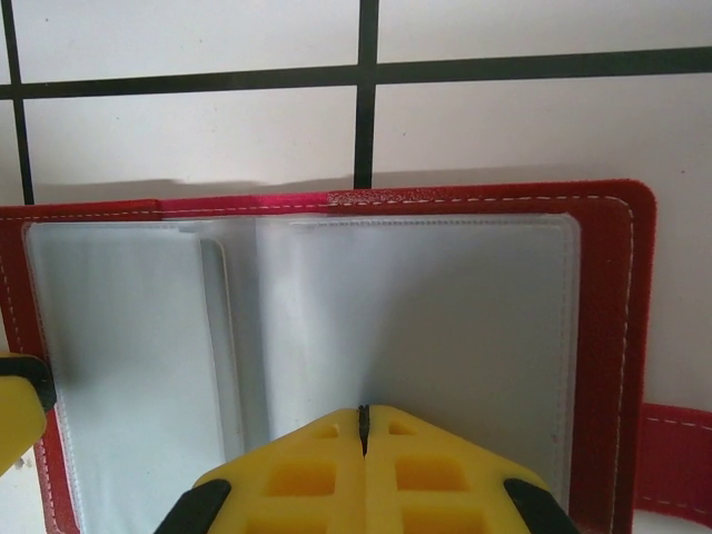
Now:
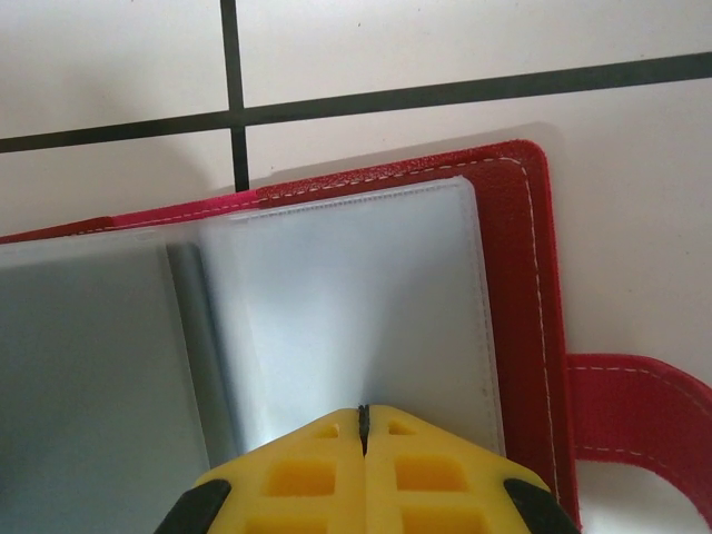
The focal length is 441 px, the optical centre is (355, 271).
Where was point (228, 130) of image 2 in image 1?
[354, 88]
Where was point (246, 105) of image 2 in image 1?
[380, 60]
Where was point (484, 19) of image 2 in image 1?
out of view
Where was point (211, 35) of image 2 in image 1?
out of view
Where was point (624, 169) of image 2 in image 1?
out of view
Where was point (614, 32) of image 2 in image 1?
out of view
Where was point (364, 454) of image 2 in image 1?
on the gripper
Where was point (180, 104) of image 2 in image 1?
[298, 54]
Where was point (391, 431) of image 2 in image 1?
on the gripper
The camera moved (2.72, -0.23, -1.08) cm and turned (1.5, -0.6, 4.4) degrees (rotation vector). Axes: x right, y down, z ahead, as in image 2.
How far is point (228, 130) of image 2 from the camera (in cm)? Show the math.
Same point in image 1: (354, 88)
Lens distortion: small
With the camera's turn undone = (354, 88) rotated by (-1.5, 0.6, -4.4) degrees = (345, 102)
Shift in x = 345 - 228 = 117 px
Pixels from centre = 345 - 355 = -10 px
Depth = (focal length * move right - pixels from centre * move ahead) / shift = (441 * 2.72 - (-10) * (-1.08)) / 117 = (1199.52 - 10.8) / 117 = 1188.72 / 117 = 10.2 cm
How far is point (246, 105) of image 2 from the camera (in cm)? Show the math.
Same point in image 1: (380, 60)
Lens distortion: small
With the camera's turn undone = (380, 60) rotated by (-1.5, 0.6, -4.4) degrees = (369, 72)
Shift in x = 369 - 246 = 123 px
Pixels from centre = 369 - 355 = 14 px
Depth = (focal length * move right - pixels from centre * move ahead) / shift = (441 * 2.72 - 14 * (-1.08)) / 123 = (1199.52 - (-15.12)) / 123 = 1214.64 / 123 = 9.9 cm
